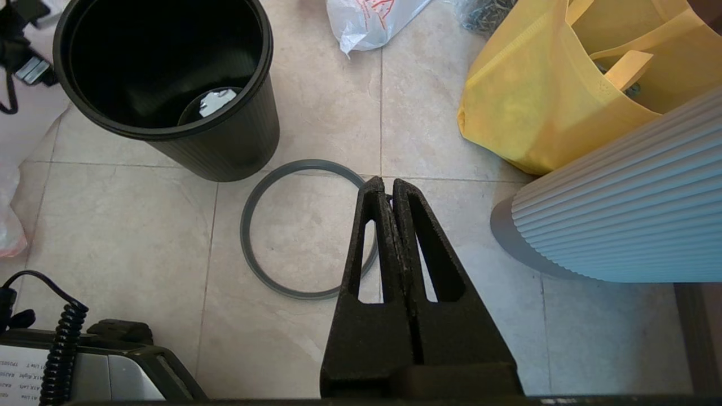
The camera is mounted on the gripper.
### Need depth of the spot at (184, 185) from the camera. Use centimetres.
67 centimeters

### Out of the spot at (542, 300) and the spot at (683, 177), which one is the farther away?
The spot at (542, 300)

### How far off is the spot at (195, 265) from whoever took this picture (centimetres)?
64 centimeters

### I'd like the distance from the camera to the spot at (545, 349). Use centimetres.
65 centimeters

